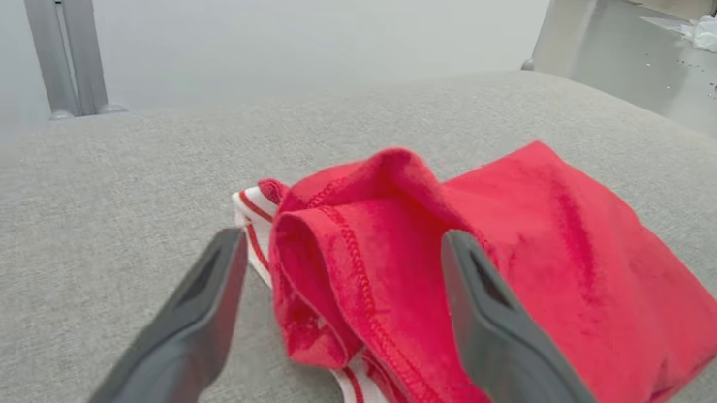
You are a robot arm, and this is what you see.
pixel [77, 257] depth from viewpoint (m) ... 0.224
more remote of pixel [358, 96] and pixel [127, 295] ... pixel [358, 96]
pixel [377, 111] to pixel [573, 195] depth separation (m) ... 0.199
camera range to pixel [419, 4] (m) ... 0.900
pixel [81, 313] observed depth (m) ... 0.198
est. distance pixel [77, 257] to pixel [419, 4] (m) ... 0.821
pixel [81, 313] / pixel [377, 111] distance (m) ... 0.308
